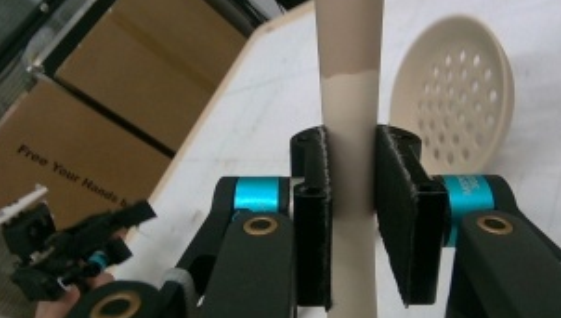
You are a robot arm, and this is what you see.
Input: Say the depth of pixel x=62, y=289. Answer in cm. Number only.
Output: 36.3
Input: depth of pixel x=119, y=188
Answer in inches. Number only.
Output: 79.3
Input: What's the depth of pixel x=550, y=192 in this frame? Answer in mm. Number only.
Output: 186
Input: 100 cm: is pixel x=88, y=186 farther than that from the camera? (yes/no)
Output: yes
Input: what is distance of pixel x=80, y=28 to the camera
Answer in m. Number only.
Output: 2.004
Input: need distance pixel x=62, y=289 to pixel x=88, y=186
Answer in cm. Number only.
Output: 172.8
